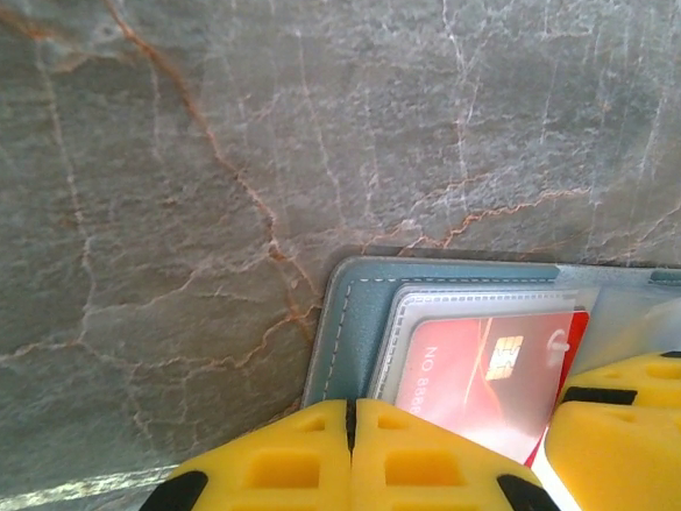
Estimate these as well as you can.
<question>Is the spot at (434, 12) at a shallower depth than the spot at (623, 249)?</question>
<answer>yes</answer>
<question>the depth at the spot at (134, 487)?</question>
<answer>81 millimeters</answer>
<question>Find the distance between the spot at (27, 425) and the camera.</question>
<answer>69 millimeters</answer>
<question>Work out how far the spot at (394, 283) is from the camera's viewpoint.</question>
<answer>87 millimeters</answer>
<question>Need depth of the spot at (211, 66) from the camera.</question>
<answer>61 millimeters</answer>
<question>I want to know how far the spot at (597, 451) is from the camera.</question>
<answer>98 millimeters</answer>
